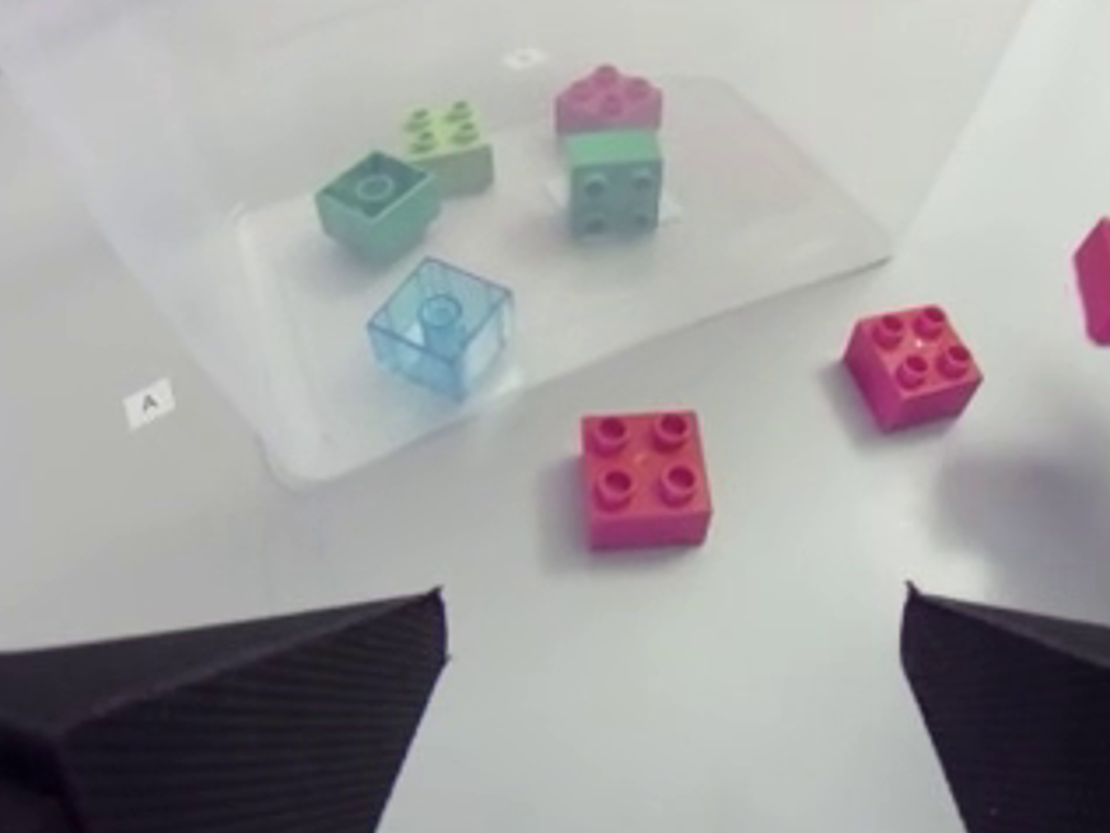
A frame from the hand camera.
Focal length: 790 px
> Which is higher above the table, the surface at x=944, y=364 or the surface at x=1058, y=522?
surface at x=944, y=364
